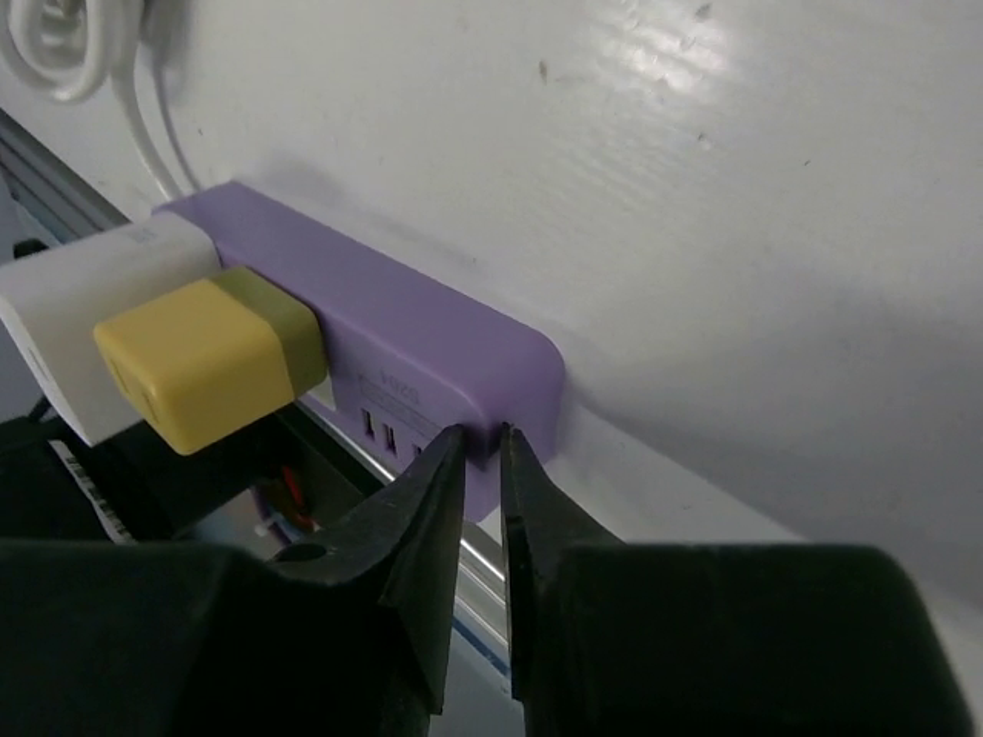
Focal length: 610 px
Q1. If the image were spun a whole turn in its own plane, would the purple power strip lie to the left or right of the yellow plug @ (220, 352)?
A1. right

Q2. If a strip of tape covers one side edge of the picture far enough to hide the yellow plug @ (220, 352) but not the white plug @ (59, 292), which edge is it on: right or left?
A2. right

Q3. To slide the white plug @ (59, 292) to the nearest side edge of the photo, which way should it move, right or left?
A3. left

